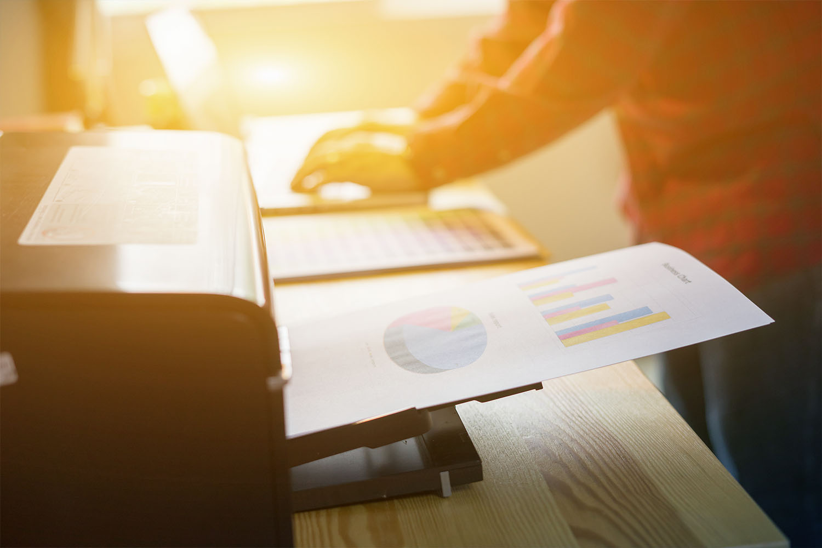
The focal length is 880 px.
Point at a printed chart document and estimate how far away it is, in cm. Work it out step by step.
Pixel: (506, 335)
Opposite edges: (289, 381), (730, 286)
Apparent size = sqrt((730 - 289)^2 + (381 - 286)^2) = 451 px
Real size: about 23.2 cm
Distance = focal length * real size / apparent size = 880 * 23.2 / 451 = 45.3 cm
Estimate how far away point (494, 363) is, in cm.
43.9
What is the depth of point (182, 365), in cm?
35.2
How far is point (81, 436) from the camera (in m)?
0.36
